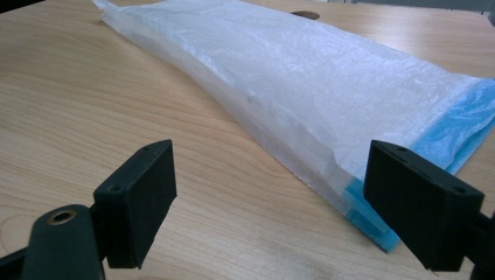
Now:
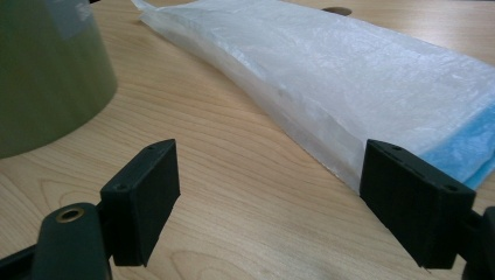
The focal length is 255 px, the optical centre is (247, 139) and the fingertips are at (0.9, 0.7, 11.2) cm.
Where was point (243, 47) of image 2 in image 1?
[211, 51]
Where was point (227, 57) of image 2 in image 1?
[194, 62]
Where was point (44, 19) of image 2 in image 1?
out of view
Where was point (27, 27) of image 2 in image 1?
out of view
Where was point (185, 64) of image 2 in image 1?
[150, 68]
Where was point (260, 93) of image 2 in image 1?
[229, 99]
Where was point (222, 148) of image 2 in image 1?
[189, 159]
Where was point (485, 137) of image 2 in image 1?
[446, 141]
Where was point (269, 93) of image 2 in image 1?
[238, 100]
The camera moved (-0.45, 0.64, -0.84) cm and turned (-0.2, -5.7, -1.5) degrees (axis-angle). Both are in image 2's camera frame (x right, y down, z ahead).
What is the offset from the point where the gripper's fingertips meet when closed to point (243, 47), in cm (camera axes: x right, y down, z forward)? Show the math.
In image 1: (211, 51)
Lens distortion: small
Corrected for the turn = (211, 51) rotated by (0.2, 5.7, 1.5) degrees = (239, 50)
Disparity in x = 239 − 243 = -4 px, too small to triangulate
Depth ≈ 32.1 cm
Right of the camera = (x − centre x) × depth / focal length = (243 − 247) × 32.1 / 255 = -0.5 cm
Down from the camera = (y − centre y) × depth / focal length = (47 − 139) × 32.1 / 255 = -11.6 cm
Offset = (right, down, depth) − fingertips = (-0.5, -11.6, 32.1) − (0.9, 0.7, 11.2) = (-1.4, -12.3, 20.9) cm
If I closed now, would that point be between the fingertips? no
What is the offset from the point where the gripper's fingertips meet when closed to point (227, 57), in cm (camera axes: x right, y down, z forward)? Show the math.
In image 1: (194, 62)
Lens distortion: small
Corrected for the turn = (194, 62) rotated by (0.2, 5.7, 1.5) degrees = (222, 61)
Disparity in x = 222 − 227 = -5 px, too small to triangulate
Depth ≈ 26.6 cm
Right of the camera = (x − centre x) × depth / focal length = (227 − 247) × 26.6 / 255 = -2.1 cm
Down from the camera = (y − centre y) × depth / focal length = (57 − 139) × 26.6 / 255 = -8.6 cm
Offset = (right, down, depth) − fingertips = (-2.1, -8.6, 26.6) − (0.9, 0.7, 11.2) = (-3.0, -9.3, 15.4) cm
If I closed now, would that point be between the fingertips? no
